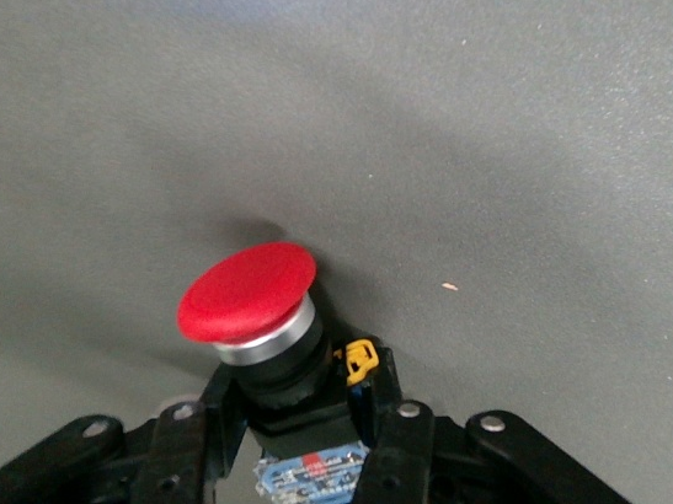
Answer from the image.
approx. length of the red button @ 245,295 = 4 cm
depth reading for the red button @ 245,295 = 12 cm
